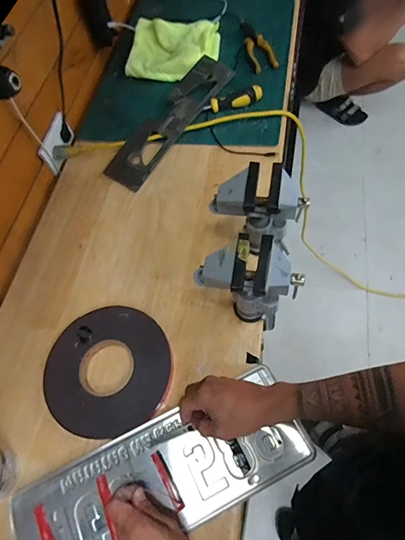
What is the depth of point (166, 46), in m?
0.863
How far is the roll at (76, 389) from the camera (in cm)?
54.2
